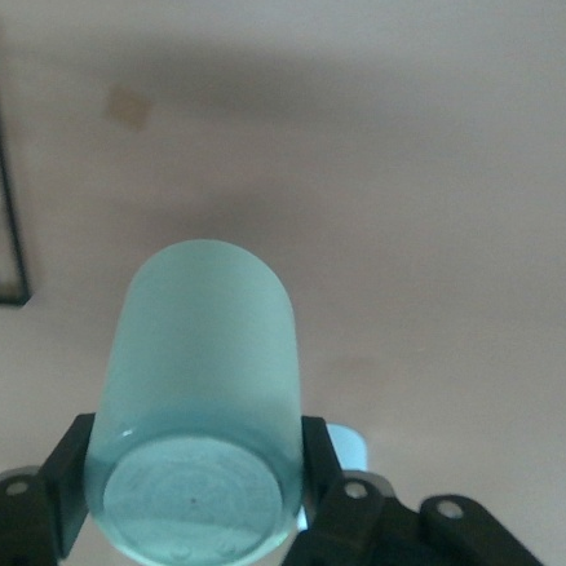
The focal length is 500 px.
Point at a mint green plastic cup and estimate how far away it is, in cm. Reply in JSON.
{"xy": [195, 459], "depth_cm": 12.3}
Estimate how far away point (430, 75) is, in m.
0.320
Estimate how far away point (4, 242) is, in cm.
40.3
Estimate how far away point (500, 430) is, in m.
0.458
